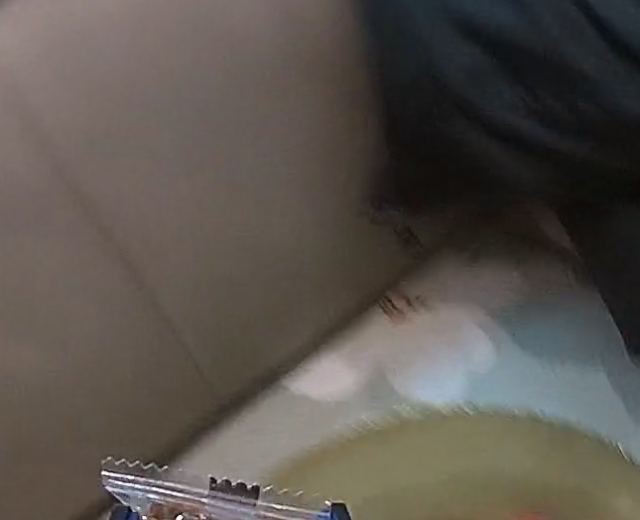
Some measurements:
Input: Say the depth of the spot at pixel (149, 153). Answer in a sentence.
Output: The image puts the spot at pixel (149, 153) at a depth of 36.3 cm.
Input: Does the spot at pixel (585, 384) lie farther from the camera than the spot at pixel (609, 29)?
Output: Yes
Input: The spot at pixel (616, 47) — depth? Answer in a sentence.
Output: In this image, the depth of the spot at pixel (616, 47) is roughly 26.9 cm.
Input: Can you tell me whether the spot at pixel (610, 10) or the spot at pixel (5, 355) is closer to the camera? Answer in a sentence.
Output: Of the spot at pixel (610, 10) and the spot at pixel (5, 355), the camera is closer to the spot at pixel (610, 10).
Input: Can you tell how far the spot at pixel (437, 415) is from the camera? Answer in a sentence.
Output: The camera sees the spot at pixel (437, 415) at a depth of 31.3 cm.
